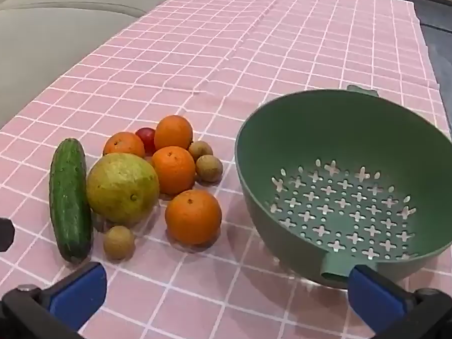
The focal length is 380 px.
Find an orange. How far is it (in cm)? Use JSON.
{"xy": [193, 216], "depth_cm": 29.4}
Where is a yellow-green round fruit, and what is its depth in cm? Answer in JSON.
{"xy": [121, 185], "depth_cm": 28.7}
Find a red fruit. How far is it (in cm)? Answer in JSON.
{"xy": [146, 133], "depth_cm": 39.1}
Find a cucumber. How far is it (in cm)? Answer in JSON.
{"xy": [71, 221], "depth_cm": 29.1}
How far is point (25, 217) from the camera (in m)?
0.334
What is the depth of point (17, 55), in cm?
62.3
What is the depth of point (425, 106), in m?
0.478
